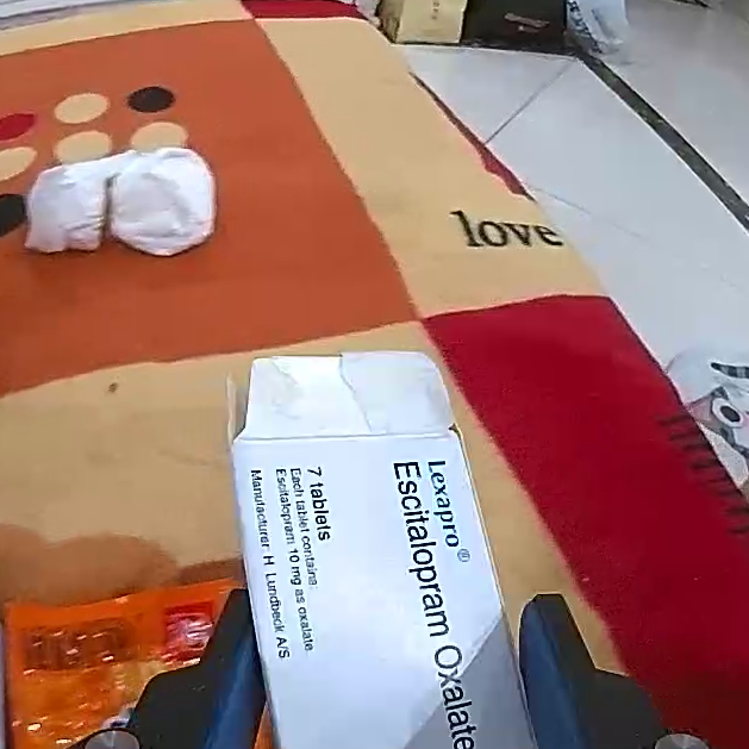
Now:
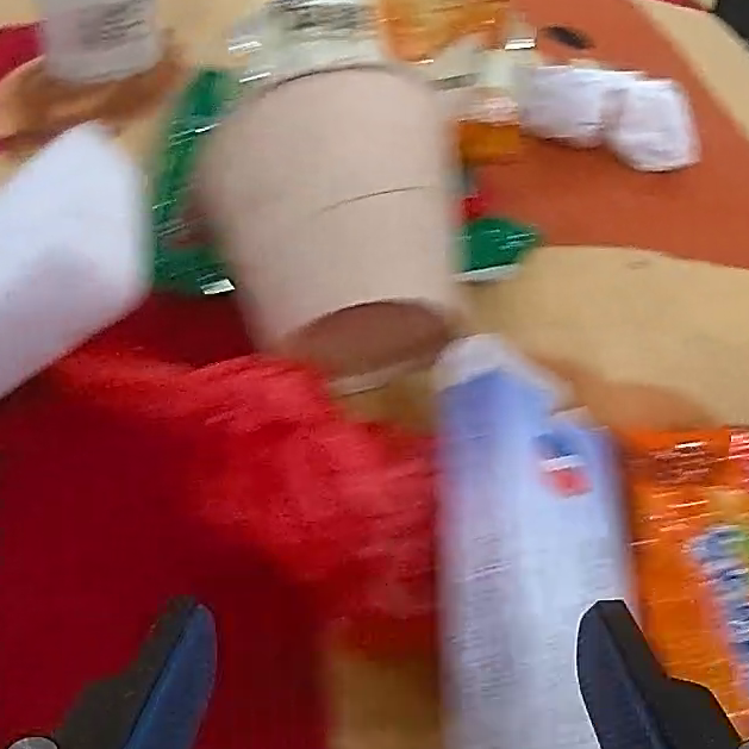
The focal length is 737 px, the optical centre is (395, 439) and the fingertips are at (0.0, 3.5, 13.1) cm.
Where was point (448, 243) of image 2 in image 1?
out of view
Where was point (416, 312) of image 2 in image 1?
out of view
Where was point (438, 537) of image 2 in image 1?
out of view
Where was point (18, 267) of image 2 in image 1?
out of view
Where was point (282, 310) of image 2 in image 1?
out of view
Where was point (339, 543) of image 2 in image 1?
out of view
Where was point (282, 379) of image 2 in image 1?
out of view
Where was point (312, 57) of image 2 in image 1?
out of view
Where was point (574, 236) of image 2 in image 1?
[55, 367]
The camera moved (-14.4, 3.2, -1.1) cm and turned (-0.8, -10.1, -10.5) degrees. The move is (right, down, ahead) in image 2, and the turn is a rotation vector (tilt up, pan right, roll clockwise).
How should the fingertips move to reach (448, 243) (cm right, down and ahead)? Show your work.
Match in image 1: out of view, so can't triangulate
Depth ≈ 19.4 cm
Right of the camera = (x - centre x) · depth / focal length = (448 - 395) · 19.4 / 737 = 1.4 cm
Down from the camera = (y - centre y) · depth / focal length = (243 - 439) · 19.4 / 737 = -5.2 cm
From the fingertips = (right, down, depth) - fingertips = (1.4, -5.2, 19.4) - (0.0, 3.5, 13.1) = (1.4, -8.7, 6.3) cm
Is that point where the fingertips would close? no
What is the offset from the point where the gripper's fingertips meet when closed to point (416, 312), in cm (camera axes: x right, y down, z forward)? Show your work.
Match in image 1: out of view, so can't triangulate
Depth ≈ 18.4 cm
Right of the camera = (x - centre x) · depth / focal length = (416 - 395) · 18.4 / 737 = 0.5 cm
Down from the camera = (y - centre y) · depth / focal length = (312 - 439) · 18.4 / 737 = -3.2 cm
From the fingertips = (right, down, depth) - fingertips = (0.5, -3.2, 18.4) - (0.0, 3.5, 13.1) = (0.5, -6.7, 5.3) cm
Is that point where the fingertips would close? no
